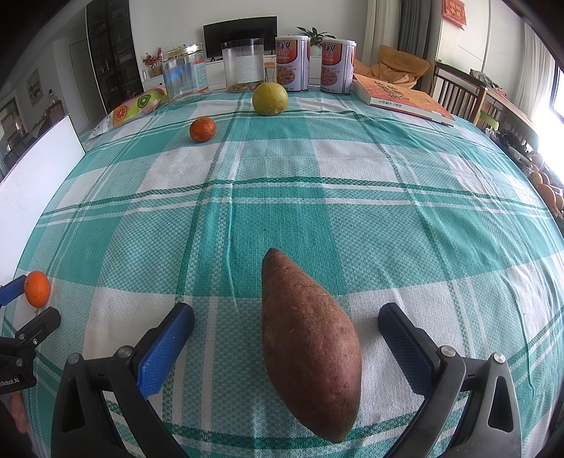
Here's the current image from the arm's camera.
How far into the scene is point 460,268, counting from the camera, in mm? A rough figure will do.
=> 123 millimeters
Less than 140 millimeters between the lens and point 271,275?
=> yes
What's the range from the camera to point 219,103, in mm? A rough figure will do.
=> 306 millimeters
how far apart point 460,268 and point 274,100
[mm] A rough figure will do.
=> 276 millimeters
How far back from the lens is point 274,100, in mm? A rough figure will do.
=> 238 millimeters
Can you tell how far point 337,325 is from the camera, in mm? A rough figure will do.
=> 74 millimeters
